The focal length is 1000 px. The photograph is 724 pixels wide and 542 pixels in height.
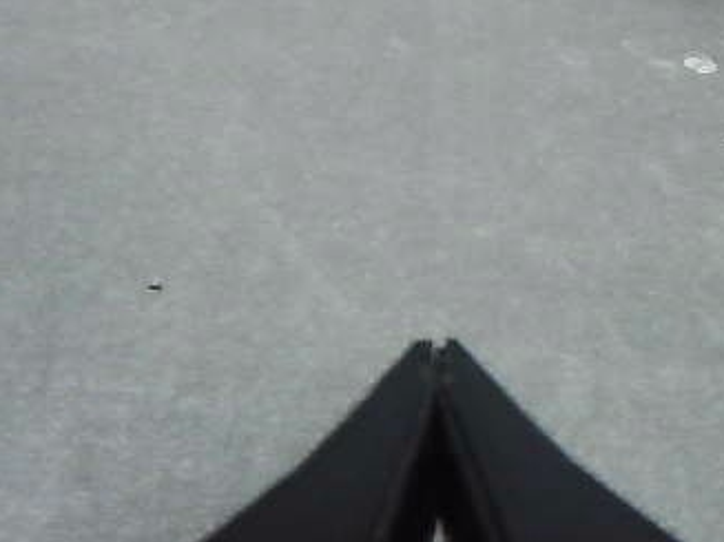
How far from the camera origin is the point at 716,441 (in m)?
0.270

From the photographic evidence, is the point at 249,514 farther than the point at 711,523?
No

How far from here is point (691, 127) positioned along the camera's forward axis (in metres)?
0.386

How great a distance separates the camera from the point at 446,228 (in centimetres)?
32.1

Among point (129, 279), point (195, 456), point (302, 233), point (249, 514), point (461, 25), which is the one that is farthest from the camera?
point (461, 25)

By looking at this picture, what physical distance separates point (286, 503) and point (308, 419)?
16.9 cm

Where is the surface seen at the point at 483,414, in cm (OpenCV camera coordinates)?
(1.3, 1.5, 10.7)

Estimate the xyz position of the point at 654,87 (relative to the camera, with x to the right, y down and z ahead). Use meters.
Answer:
(0.121, -0.076, 0.404)

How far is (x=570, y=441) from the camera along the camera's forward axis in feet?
0.868

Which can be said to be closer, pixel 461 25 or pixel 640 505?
pixel 640 505

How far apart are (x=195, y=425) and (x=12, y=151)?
0.121 metres

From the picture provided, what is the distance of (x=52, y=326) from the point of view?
0.890 ft

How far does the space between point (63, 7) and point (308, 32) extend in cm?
9.4

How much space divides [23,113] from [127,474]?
0.147 meters

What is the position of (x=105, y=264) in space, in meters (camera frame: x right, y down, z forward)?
(-0.072, -0.002, 0.290)

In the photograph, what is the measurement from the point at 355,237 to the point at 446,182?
4.5cm

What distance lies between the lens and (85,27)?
378 millimetres

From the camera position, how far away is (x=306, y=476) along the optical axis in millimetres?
96

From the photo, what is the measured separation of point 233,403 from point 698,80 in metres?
0.259

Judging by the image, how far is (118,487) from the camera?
0.240m

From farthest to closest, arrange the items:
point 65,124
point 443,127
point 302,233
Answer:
1. point 443,127
2. point 65,124
3. point 302,233

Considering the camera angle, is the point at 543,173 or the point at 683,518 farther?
the point at 543,173

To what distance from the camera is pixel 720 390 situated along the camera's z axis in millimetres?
284
